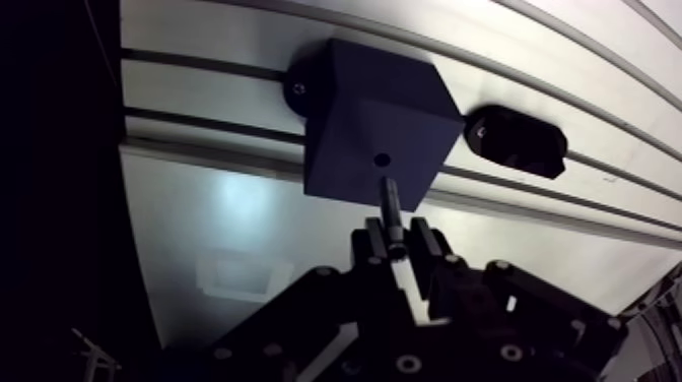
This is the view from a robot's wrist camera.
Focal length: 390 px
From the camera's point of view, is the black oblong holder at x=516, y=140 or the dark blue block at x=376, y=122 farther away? black oblong holder
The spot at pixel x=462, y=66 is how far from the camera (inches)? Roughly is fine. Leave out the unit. 10
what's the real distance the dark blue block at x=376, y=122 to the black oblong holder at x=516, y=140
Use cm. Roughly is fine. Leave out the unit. 14
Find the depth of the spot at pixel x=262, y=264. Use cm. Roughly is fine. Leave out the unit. 39
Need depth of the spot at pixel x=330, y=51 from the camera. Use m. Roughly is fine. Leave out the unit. 0.22
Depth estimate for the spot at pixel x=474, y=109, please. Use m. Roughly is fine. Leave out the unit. 0.28
